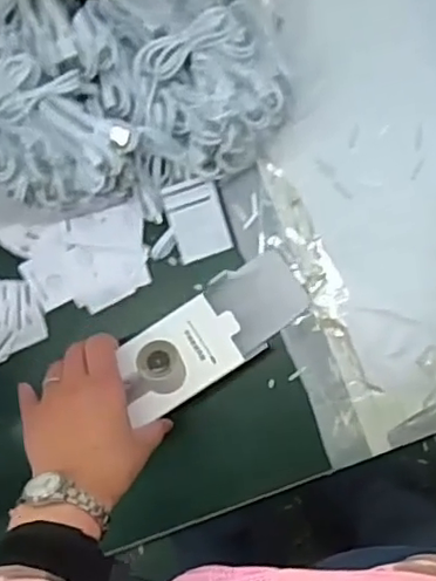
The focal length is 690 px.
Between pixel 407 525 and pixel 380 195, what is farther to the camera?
pixel 407 525

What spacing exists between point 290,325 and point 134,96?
22.8 cm

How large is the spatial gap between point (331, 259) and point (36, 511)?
0.341m

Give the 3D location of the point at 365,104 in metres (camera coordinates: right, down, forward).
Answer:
(0.131, -0.156, 0.643)

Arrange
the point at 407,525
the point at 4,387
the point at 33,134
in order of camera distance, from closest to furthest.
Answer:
the point at 33,134 < the point at 4,387 < the point at 407,525

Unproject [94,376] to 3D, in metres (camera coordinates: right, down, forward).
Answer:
(-0.094, 0.068, 0.540)

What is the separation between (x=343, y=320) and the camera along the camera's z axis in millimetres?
632

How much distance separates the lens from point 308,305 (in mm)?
634

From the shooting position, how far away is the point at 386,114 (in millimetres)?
641

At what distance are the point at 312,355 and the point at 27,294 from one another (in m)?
0.264

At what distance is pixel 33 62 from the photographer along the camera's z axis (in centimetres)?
60.8

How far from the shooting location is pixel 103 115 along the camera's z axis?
629mm

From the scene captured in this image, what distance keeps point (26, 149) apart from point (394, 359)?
0.353 metres

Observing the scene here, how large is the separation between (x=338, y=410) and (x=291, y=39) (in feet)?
1.051

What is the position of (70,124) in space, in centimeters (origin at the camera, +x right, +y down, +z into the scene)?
(-11.3, -12.5, 60.7)

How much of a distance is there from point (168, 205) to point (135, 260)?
0.061 metres

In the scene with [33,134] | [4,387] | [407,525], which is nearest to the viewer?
[33,134]

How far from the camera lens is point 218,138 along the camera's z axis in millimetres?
597

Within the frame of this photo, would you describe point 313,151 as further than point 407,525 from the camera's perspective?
No

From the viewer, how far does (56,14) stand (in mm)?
637

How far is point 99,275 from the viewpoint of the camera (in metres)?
0.658

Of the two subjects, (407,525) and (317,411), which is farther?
(407,525)

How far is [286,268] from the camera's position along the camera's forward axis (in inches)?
25.20
